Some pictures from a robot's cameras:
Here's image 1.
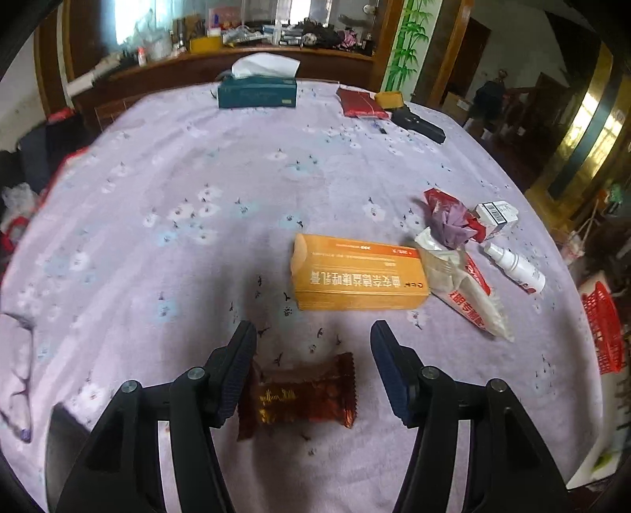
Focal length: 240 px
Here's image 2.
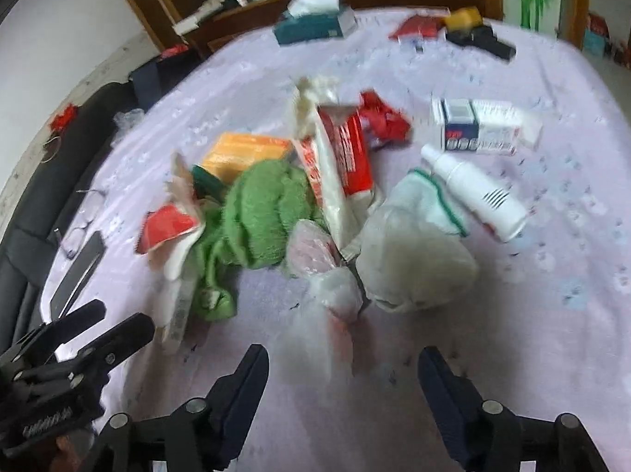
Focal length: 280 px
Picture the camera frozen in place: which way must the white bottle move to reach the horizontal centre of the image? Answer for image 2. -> left
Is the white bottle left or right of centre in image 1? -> right
